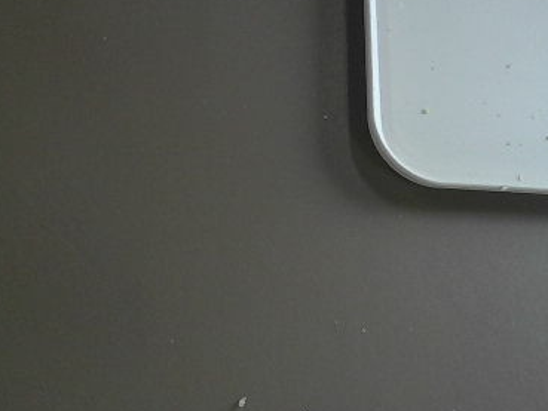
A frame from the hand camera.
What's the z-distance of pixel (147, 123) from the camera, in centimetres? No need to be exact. 31 cm
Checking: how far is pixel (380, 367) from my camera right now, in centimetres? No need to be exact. 30 cm
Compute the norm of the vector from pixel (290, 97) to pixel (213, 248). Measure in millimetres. 83 mm
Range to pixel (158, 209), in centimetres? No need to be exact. 30 cm
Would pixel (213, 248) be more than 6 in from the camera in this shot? Yes
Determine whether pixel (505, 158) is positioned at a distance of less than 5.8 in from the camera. No
